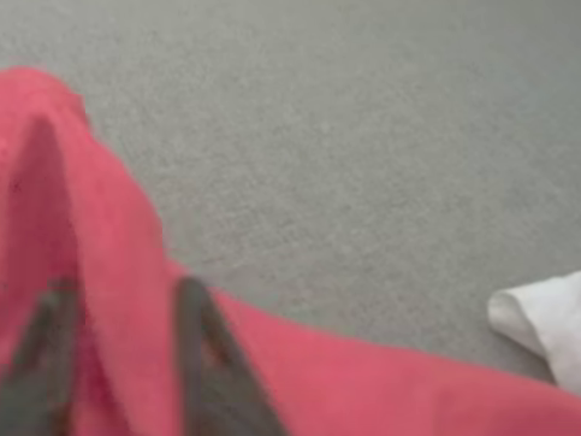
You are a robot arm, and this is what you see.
[request] depth of the spot at pixel column 488, row 168
A) 26cm
B) 18cm
[reply] A
[request] From where this photo was taken, how far away is the spot at pixel column 255, row 260?
A) 31cm
B) 5cm
C) 17cm
D) 10cm
[reply] C
[request] Tell me the distance from the camera to the spot at pixel column 516, row 143.
A) 115cm
B) 56cm
C) 28cm
[reply] C
[request] How far away from the viewer does the spot at pixel column 356, row 365 sit?
A) 10cm
B) 14cm
[reply] B
[request] In terms of depth, which comes first from the camera: the spot at pixel column 315, row 51 or the spot at pixel column 367, row 396?
A) the spot at pixel column 315, row 51
B) the spot at pixel column 367, row 396
[reply] B
[request] What's the depth to the spot at pixel column 487, row 271?
A) 14cm
B) 21cm
[reply] B
